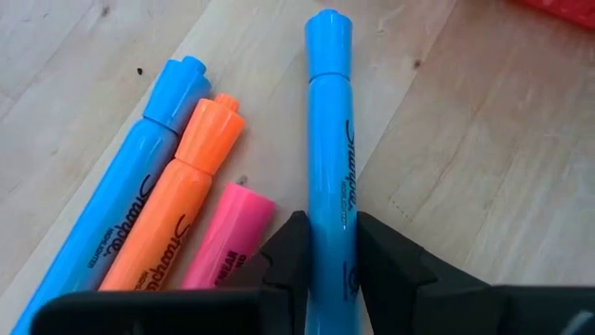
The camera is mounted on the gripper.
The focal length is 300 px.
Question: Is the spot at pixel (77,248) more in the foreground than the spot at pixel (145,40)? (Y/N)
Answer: Y

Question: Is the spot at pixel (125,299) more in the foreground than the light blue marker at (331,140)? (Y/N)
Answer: Y

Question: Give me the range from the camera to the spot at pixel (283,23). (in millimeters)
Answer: 116 mm

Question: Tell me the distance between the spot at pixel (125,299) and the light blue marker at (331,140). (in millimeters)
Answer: 69 mm

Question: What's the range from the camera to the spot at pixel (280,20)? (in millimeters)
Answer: 116 mm

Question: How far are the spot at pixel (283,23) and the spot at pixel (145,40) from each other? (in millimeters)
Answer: 53 mm

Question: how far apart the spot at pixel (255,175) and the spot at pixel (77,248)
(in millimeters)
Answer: 61 mm

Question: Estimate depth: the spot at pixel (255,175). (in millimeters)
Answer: 108 mm

